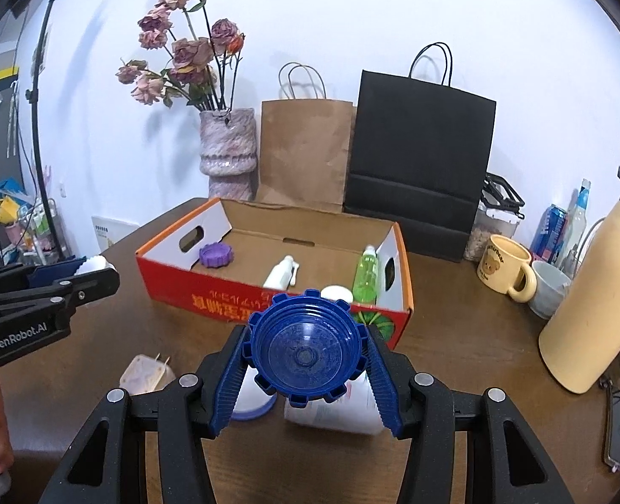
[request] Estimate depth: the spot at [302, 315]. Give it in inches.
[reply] It's 5 in away.
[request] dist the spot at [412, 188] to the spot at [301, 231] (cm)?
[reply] They're about 22 cm apart.
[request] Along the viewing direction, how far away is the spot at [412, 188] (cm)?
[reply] I'd say 43 cm.
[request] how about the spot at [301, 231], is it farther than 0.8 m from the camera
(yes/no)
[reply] no
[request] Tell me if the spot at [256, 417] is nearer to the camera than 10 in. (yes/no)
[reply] yes
